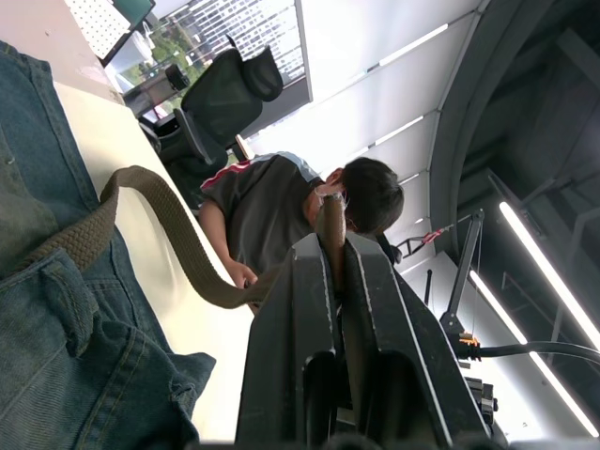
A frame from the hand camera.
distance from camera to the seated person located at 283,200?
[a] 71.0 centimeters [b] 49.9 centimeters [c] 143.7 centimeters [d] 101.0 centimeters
[d] 101.0 centimeters
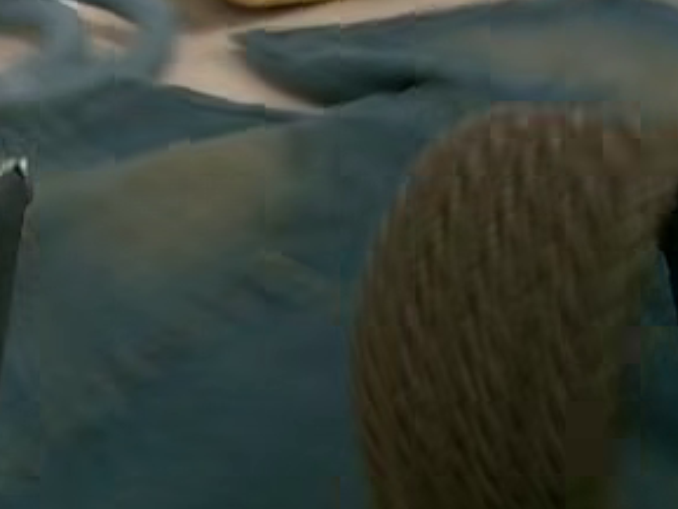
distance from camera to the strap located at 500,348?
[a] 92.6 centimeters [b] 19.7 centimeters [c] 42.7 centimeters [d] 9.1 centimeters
[d] 9.1 centimeters
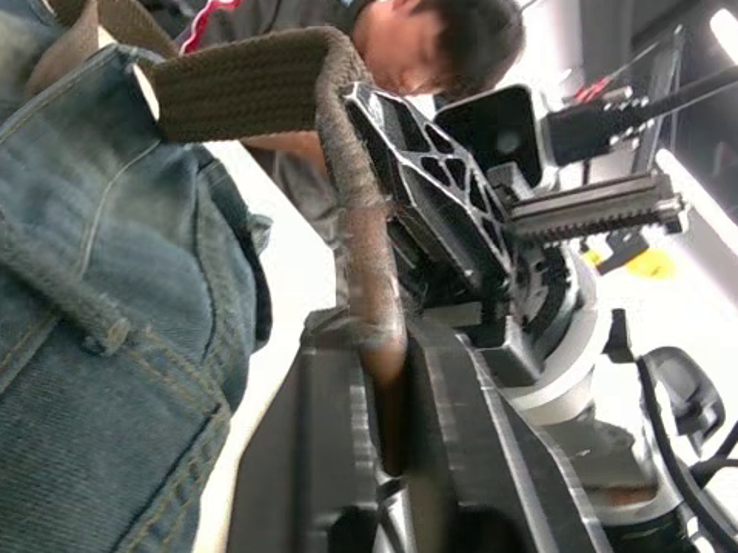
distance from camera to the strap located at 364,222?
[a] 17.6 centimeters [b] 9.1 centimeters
[b] 9.1 centimeters
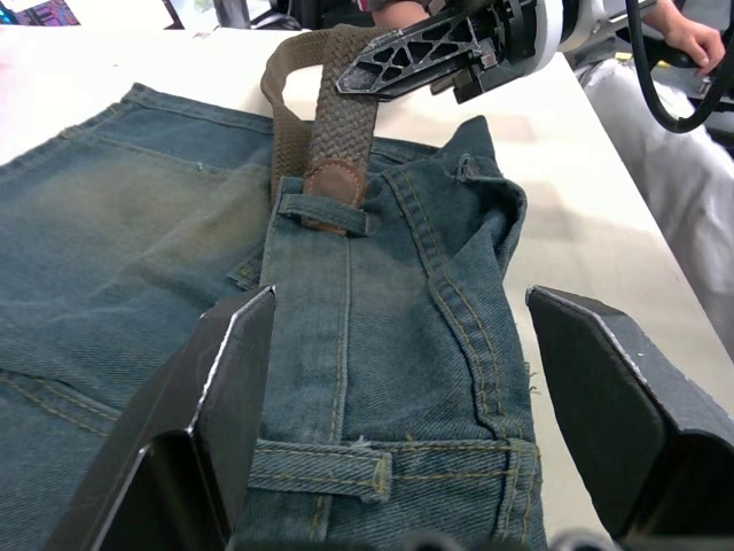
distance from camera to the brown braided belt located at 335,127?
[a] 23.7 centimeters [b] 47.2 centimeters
[a] 23.7 centimeters
